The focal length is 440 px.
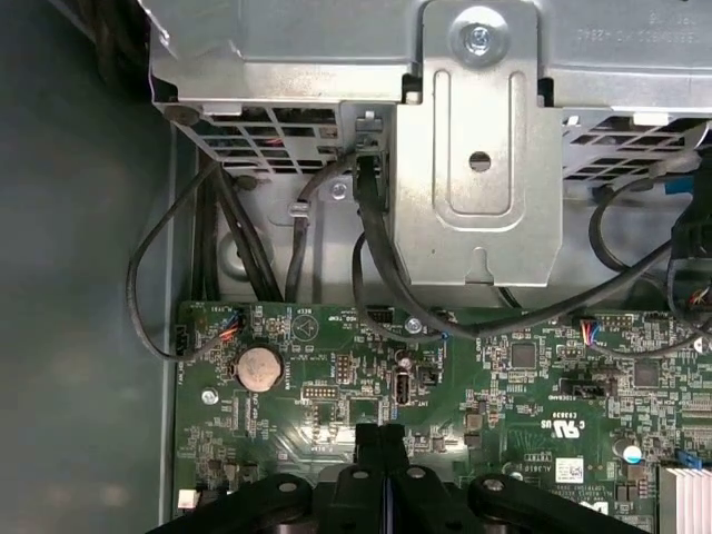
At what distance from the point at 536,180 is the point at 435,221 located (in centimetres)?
3.2

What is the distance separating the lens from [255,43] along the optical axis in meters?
0.129

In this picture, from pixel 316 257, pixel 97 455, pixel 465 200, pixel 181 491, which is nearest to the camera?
pixel 465 200

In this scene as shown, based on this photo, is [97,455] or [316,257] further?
[316,257]

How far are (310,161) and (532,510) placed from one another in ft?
0.500

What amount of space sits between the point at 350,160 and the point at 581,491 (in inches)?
7.21

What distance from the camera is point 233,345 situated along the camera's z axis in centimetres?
20.7

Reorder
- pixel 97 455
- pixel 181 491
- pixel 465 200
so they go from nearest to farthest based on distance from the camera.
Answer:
pixel 465 200
pixel 97 455
pixel 181 491

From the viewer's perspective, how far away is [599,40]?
0.419 ft

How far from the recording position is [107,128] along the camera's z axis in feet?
0.493

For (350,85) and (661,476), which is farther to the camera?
(661,476)

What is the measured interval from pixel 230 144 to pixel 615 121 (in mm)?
135

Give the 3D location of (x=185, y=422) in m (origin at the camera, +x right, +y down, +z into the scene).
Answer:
(-0.079, 0.070, 0.205)

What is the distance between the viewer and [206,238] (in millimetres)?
222

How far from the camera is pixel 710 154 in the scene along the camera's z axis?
0.159 m

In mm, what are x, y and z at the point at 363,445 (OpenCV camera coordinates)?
(3, 54, 136)

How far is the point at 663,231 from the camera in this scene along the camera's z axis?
0.222 meters

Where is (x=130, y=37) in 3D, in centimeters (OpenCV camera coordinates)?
(-6.6, -6.9, 12.9)

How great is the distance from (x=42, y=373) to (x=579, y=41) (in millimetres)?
180

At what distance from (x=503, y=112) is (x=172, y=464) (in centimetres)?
20.2

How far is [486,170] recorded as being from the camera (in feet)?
0.415

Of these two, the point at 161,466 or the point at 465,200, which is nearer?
the point at 465,200

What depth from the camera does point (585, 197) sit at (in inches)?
8.87
